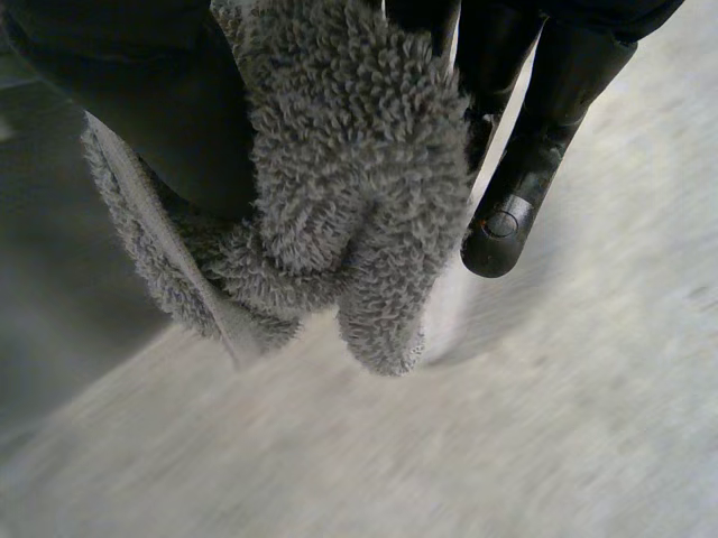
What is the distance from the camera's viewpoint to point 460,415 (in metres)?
0.557

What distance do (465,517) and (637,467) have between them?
23.6cm

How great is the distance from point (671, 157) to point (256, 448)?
0.749 meters

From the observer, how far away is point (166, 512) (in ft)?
1.651

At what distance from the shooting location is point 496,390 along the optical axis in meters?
0.569

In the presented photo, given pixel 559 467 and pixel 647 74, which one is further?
pixel 647 74

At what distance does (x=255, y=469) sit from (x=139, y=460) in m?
0.136

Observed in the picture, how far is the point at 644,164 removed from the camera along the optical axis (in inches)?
26.89

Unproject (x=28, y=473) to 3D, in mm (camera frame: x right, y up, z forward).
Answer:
(-377, -241, 505)

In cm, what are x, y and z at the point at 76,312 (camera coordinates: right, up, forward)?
(-35.5, -6.0, 55.9)

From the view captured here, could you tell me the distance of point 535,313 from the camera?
1.978 feet

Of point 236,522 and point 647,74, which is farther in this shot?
point 647,74

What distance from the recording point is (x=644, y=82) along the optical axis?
0.726 metres

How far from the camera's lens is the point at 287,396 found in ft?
1.797

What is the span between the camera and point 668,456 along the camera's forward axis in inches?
22.25

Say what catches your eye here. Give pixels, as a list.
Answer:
- towel [337,191]

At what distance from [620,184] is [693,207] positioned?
4.66 inches
